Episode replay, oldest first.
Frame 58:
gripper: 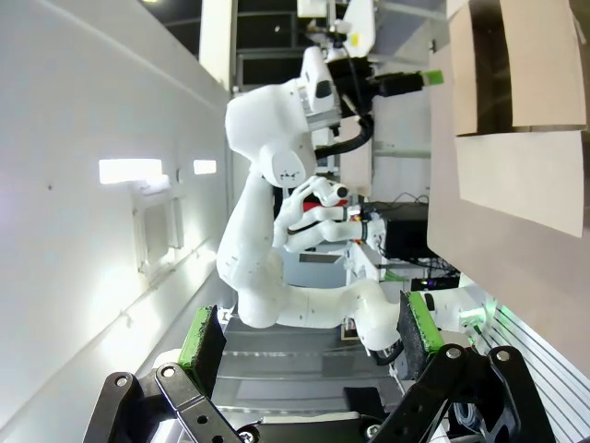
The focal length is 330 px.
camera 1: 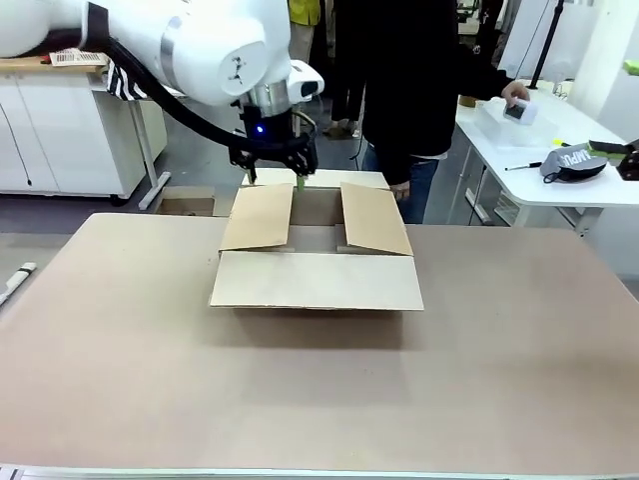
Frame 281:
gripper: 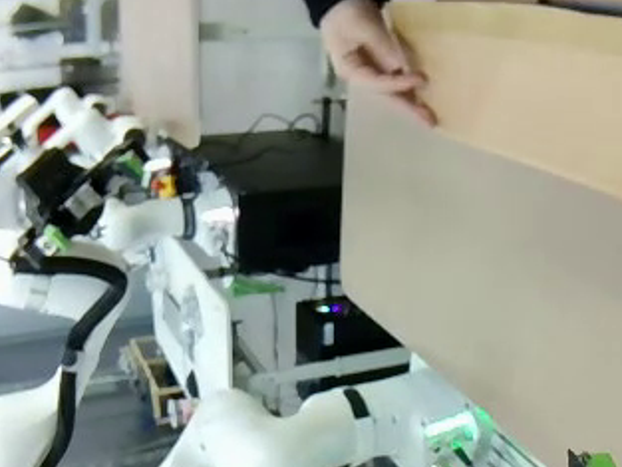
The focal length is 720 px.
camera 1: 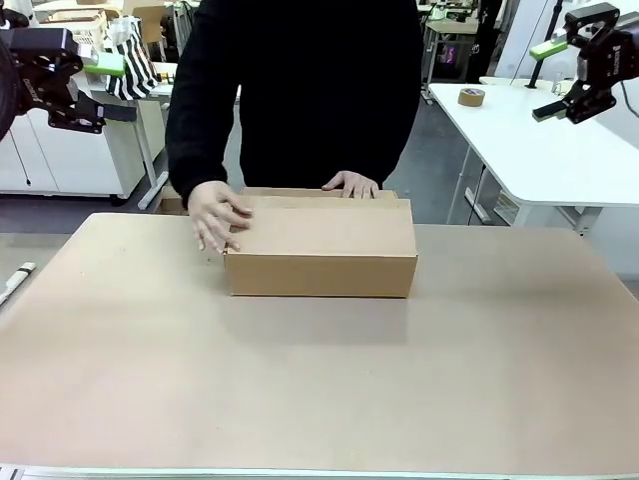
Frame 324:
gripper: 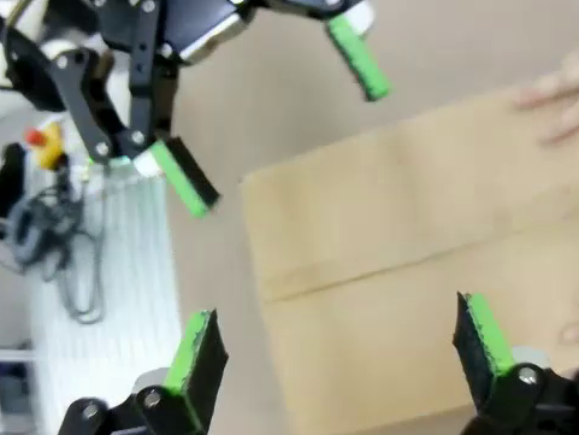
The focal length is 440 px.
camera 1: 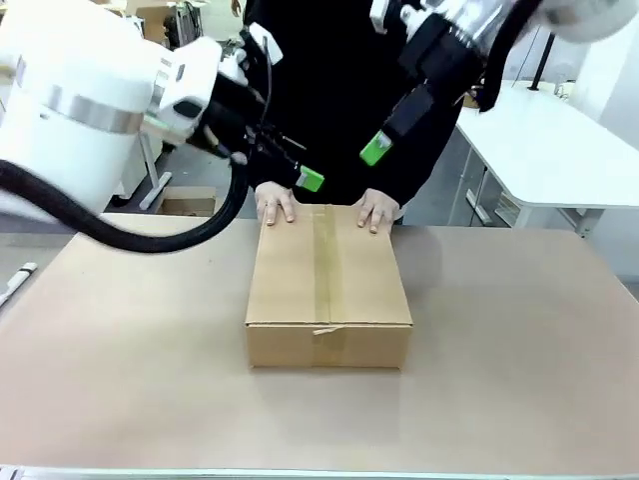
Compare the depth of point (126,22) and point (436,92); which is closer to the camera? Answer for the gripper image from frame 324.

Point (126,22), I think.

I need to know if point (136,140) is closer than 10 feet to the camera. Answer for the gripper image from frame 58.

yep

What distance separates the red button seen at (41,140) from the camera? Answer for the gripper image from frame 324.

3 feet, roughly.

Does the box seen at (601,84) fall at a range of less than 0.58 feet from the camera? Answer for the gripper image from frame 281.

nope

